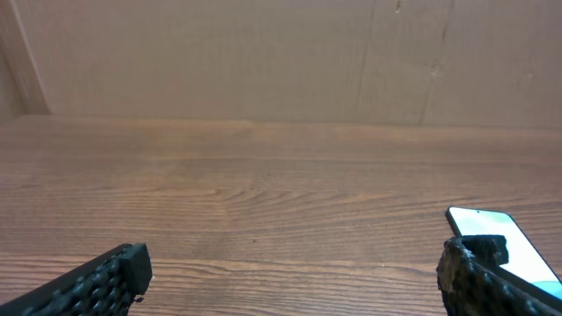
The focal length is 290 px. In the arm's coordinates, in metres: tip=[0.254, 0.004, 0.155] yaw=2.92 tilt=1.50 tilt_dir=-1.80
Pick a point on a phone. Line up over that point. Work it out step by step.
Phone: at (472, 222)
Spot straight below the gripper: below the image
Error right in the image ≈ 0.242 m
Error up in the image ≈ 0.195 m
Image right, in the arm's axes = (cos(yaw), sin(yaw)) = (cos(2.92), sin(2.92)) = (-0.976, 0.220)
Image up, in the arm's axes = (-sin(yaw), cos(yaw)) = (-0.220, -0.976)
Move = error right × image right + error up × image up = 0.242 × (-0.976, 0.220) + 0.195 × (-0.220, -0.976) = (-0.279, -0.137) m
Target = tip + move = (0.254, 0.004) + (-0.279, -0.137) = (-0.025, -0.133) m
Distance to move = √((-0.279)² + (-0.137)²) = 0.311 m
Lined up to begin with (within 0.02 m)? 0.311 ≥ 0.02, so no
